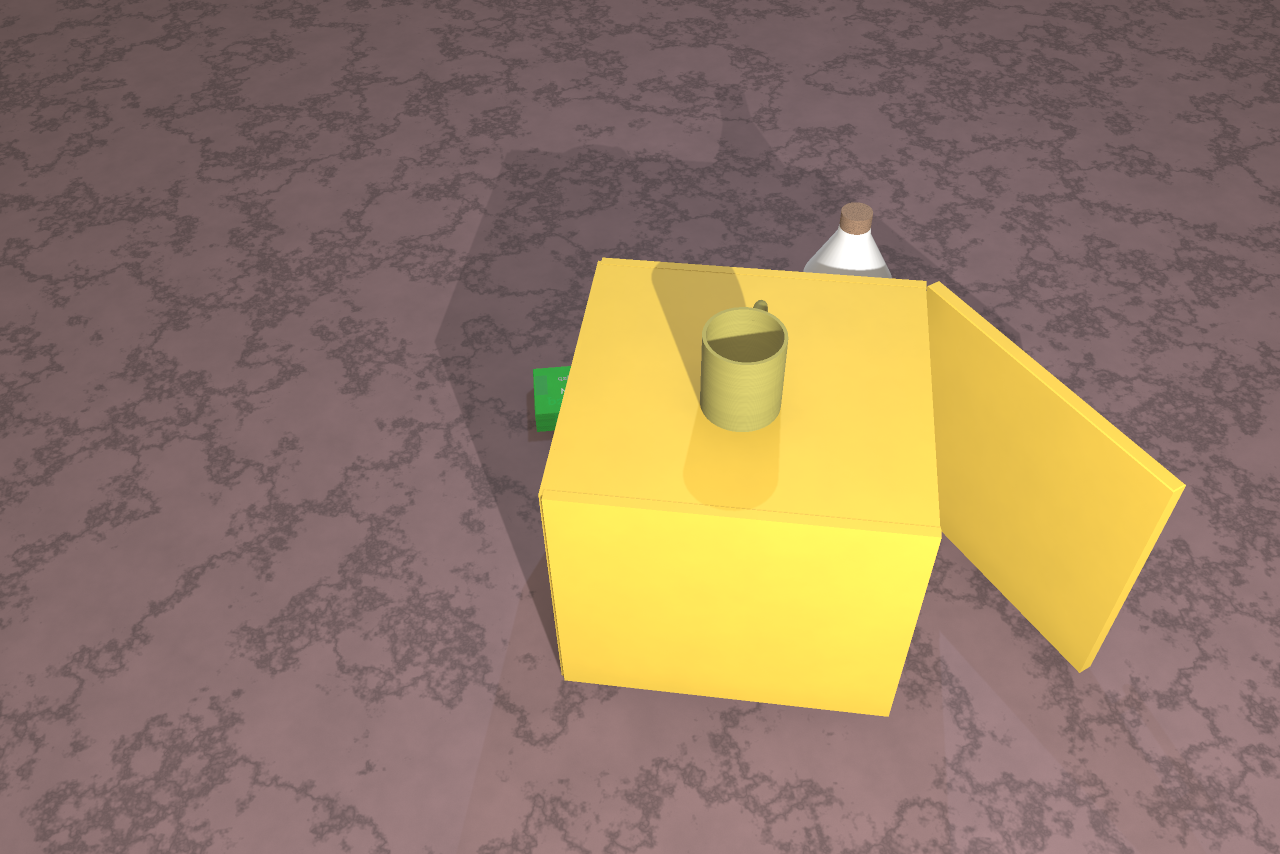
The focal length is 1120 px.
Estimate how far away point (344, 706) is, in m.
1.057
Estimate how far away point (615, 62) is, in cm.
186.7
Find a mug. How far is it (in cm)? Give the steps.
Position in the image: (743, 384)
Edges: (741, 431), (745, 307)
Size in pixels = √((745 - 741)² + (431 - 307)²) = 124 px
True size ≈ 10.1 cm
Depth = focal length · true size / size in pixels = 1120 · 10.1 / 124 = 91.2 cm
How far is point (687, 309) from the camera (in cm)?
102.3
